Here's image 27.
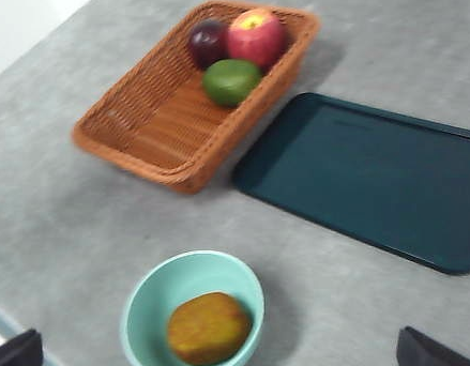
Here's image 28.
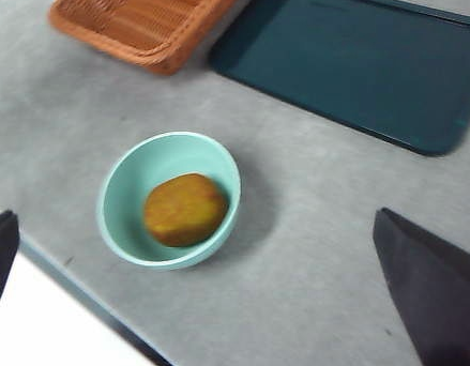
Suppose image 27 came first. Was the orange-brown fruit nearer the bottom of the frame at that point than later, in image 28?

Yes.

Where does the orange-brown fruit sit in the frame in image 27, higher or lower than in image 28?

Lower.

